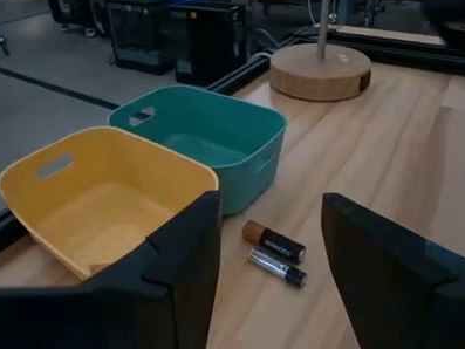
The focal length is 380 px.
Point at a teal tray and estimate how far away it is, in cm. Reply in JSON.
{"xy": [221, 130], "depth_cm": 39.4}
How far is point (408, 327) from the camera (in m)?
0.064
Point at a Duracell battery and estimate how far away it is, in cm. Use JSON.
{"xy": [260, 235], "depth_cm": 28.5}
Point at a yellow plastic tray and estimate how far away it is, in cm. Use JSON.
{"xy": [98, 189], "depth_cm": 34.5}
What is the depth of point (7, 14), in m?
4.232
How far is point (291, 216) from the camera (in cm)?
32.0
